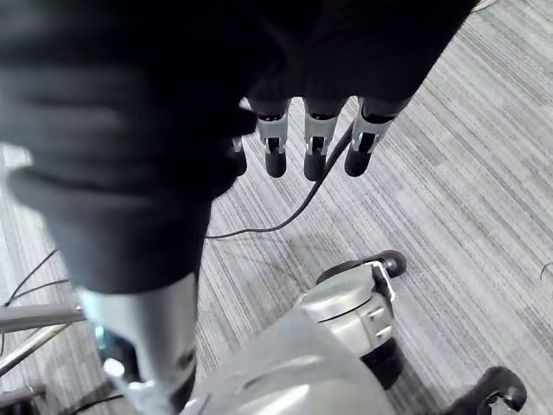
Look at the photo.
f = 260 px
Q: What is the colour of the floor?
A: Grey
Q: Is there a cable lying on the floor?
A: Yes, there is.
Q: Tell me how far into the scene point (516, 170) sits, measured from the camera. Use mm. Number only.
A: 508
Q: Can you tell how far the carpeted floor @ (485, 173) is from the camera? Use mm. Number only.
A: 519
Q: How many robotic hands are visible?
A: One
Q: How far away does point (278, 170) sit from the point where this was shot? Use mm. Number only.
A: 196
